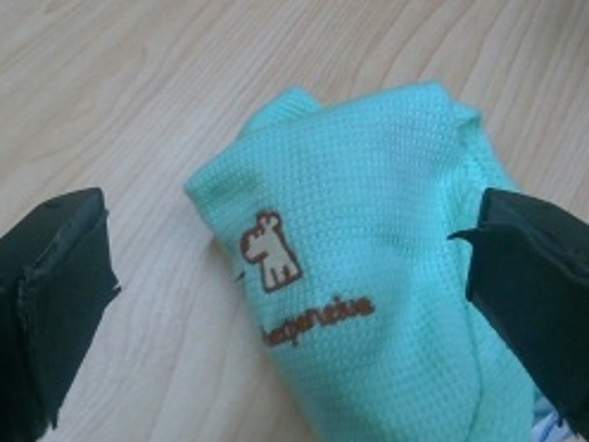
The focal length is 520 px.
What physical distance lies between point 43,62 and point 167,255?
12.3 centimetres

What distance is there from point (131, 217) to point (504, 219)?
14.6 cm

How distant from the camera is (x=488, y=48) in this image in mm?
246

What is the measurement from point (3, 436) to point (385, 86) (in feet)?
0.670

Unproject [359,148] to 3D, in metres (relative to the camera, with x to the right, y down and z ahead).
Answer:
(0.020, -0.022, 0.160)

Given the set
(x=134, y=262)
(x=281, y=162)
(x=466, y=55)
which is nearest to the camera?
(x=281, y=162)

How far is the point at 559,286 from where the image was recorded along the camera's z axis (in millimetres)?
82

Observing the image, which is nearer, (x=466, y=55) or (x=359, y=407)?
(x=359, y=407)

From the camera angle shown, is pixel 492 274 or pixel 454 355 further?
pixel 454 355

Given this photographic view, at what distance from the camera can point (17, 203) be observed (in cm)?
20.3

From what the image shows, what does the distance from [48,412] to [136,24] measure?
0.728ft

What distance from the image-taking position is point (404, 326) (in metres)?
0.146

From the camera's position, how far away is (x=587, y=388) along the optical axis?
7.7 cm

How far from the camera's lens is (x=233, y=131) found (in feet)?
0.727

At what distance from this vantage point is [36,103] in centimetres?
22.7

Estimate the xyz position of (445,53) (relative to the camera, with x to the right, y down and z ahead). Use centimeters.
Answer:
(6.9, -7.7, 24.5)

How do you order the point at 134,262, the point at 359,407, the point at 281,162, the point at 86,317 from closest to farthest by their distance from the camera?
the point at 86,317 < the point at 359,407 < the point at 281,162 < the point at 134,262

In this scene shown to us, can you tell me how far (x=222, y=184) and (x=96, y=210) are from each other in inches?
2.90

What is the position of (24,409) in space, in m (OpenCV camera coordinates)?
(-0.039, 0.027, 0.071)

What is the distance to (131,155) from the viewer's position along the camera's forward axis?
215 millimetres

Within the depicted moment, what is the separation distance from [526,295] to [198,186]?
0.113m

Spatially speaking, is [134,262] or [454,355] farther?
[134,262]

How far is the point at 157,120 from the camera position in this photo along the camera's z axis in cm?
22.4
